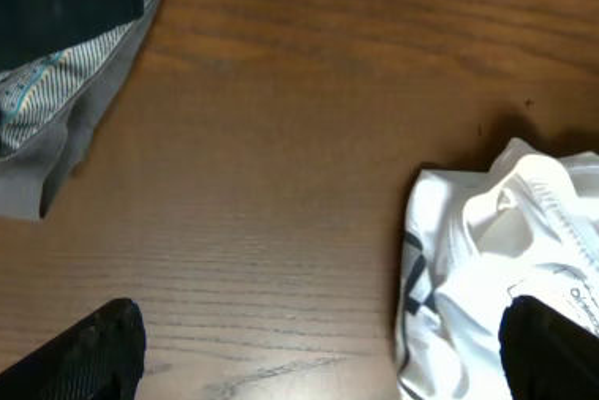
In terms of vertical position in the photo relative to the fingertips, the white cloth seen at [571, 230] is further up.
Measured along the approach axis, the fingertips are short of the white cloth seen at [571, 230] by 15 centimeters.
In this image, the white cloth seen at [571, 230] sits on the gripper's right.
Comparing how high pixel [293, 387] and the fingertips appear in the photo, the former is lower.
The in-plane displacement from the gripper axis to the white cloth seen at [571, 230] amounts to 13 centimeters right and 9 centimeters down.
